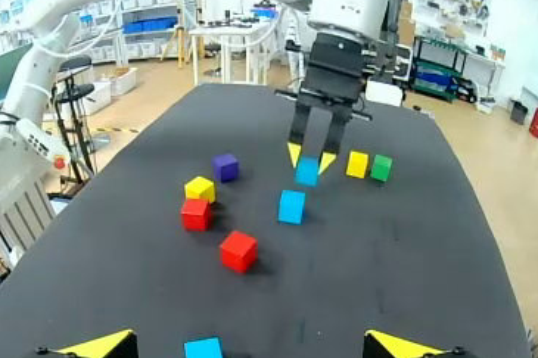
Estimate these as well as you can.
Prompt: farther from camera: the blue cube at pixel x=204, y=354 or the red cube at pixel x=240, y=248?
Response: red cube

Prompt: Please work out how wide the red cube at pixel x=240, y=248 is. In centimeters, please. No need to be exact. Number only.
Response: 4

